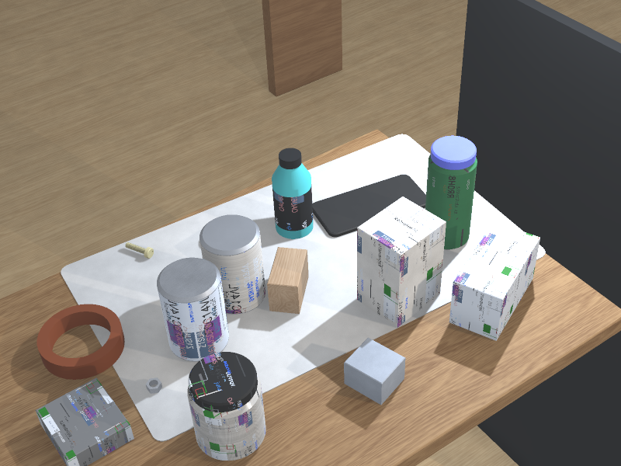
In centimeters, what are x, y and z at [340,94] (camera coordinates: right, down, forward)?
(9.8, -45.6, 296.1)

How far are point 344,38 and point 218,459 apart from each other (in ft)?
8.059

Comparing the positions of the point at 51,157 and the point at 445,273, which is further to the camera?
the point at 51,157

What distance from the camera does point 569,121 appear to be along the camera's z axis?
4.398 ft

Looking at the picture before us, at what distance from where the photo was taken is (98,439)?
3.204ft

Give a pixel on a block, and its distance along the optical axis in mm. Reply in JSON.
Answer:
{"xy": [374, 370], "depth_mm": 1019}

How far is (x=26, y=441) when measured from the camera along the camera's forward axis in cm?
101.2

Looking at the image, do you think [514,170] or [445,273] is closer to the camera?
[445,273]

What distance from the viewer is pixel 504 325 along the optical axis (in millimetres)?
1111

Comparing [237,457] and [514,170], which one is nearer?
[237,457]

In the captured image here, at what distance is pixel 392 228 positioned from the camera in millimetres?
1069

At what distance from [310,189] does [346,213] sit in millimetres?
86

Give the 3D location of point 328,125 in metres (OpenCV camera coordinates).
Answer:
(0.057, -0.338, 2.831)

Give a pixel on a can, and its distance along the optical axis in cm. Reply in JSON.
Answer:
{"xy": [193, 308], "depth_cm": 102.4}

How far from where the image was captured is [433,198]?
3.833 feet

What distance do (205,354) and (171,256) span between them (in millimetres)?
200

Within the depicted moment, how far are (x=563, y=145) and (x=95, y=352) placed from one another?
2.494 feet

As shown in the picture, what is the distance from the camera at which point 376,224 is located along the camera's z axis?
3.528 ft

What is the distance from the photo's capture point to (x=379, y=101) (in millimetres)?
2922
